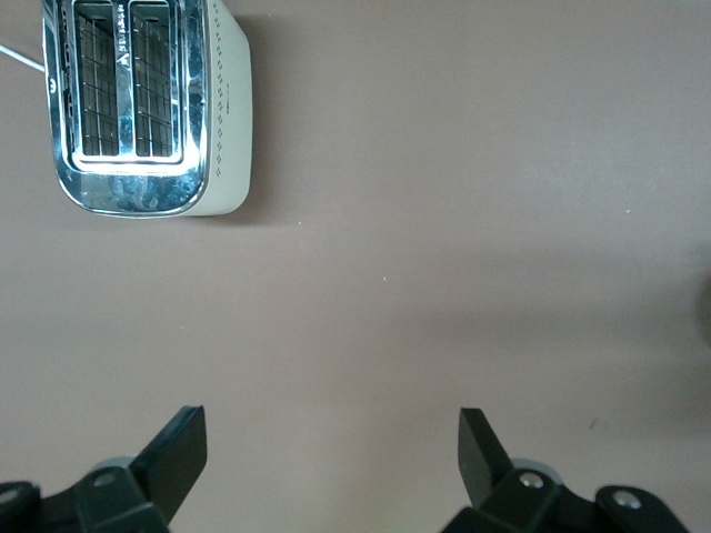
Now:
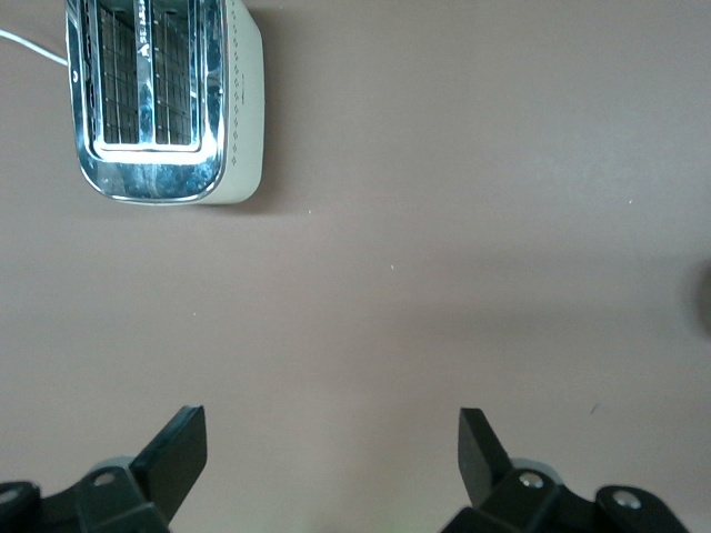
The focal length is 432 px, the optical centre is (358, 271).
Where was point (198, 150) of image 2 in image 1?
[180, 161]
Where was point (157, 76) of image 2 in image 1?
[137, 85]
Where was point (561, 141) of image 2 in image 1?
[557, 149]
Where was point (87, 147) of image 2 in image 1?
[65, 159]
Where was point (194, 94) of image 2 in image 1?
[176, 105]
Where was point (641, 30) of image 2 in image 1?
[637, 36]
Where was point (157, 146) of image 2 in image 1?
[137, 157]
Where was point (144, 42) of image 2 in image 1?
[124, 51]
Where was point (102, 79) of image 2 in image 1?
[81, 89]
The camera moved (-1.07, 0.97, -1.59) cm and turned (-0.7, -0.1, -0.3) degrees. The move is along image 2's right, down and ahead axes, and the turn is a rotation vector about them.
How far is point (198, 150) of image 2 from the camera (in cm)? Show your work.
Same point in image 1: (180, 161)
Lens distortion: small
With the camera's turn undone = (180, 161) rotated by (0.7, 0.1, 0.3) degrees = (181, 155)
Disparity in x = 181 - 198 = -17 px
Pixels from centre = 181 - 358 = -177 px
Depth = (focal length * move right - pixels from centre * move ahead) / disparity = (432 * (-1.07) - (-177) * (-1.59)) / (-17) = (-462.24 - 281.43) / (-17) = -743.67 / (-17) = 43.7 cm
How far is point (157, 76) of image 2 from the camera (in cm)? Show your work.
Same point in image 1: (137, 85)
Lens distortion: small
With the camera's turn undone = (137, 85) rotated by (0.7, 0.1, 0.3) degrees = (138, 78)
Disparity in x = 138 - 157 = -19 px
Pixels from centre = 138 - 358 = -220 px
Depth = (focal length * move right - pixels from centre * move ahead) / disparity = (432 * (-1.07) - (-220) * (-1.59)) / (-19) = (-462.24 - 349.8) / (-19) = -812.04 / (-19) = 42.7 cm
